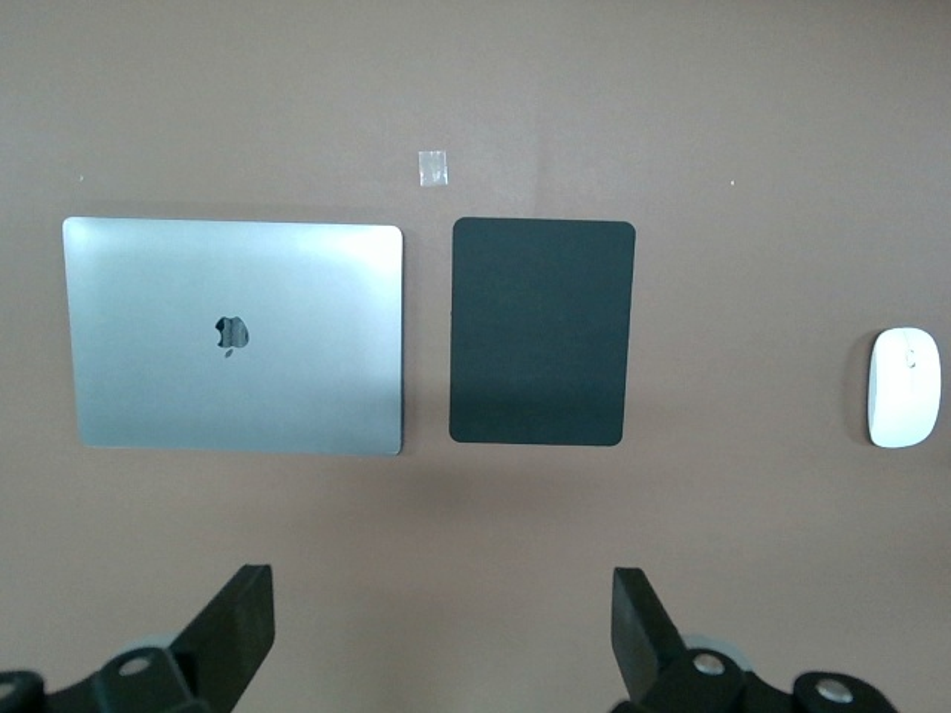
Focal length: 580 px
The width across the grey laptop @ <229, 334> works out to 21.0 cm.
